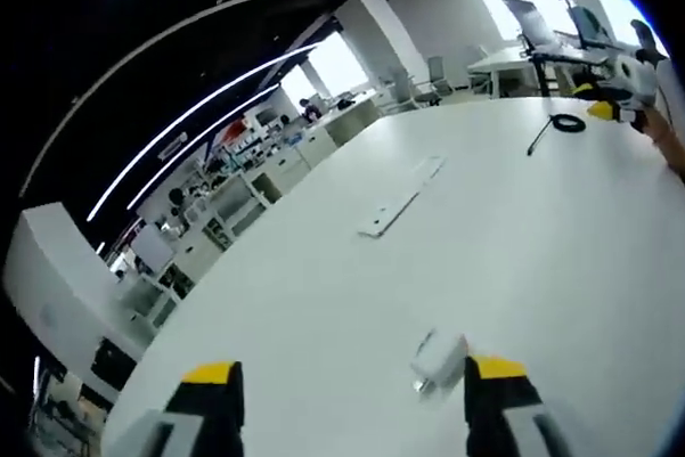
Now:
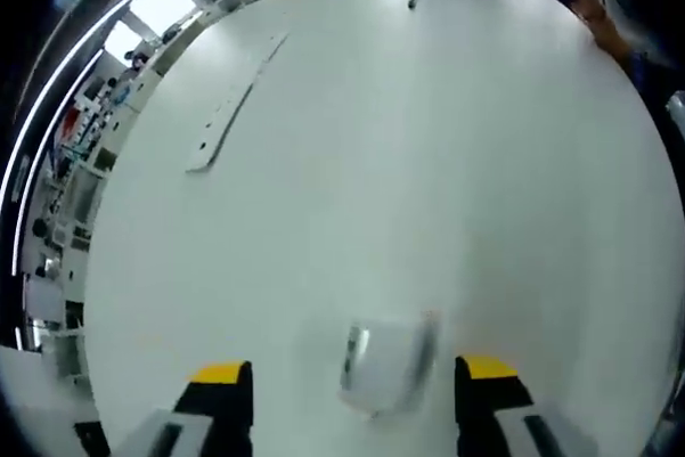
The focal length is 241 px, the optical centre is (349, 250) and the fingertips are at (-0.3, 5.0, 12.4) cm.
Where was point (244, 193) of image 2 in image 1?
[398, 260]
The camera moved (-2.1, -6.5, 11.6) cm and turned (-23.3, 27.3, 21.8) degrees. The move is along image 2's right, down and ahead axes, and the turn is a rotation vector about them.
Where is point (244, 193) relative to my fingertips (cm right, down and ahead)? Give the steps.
Same point in image 1: (398, 260)
Lens distortion: too large to triangulate
Depth by eye ≈ 19.2 cm
Right of the camera ≈ -9.1 cm
Down from the camera ≈ -5.0 cm
Offset = (right, down, depth) − fingertips = (-9.1, -5.0, 19.2) − (-0.3, 5.0, 12.4) = (-8.8, -10.0, 6.8) cm
Between the fingers? no
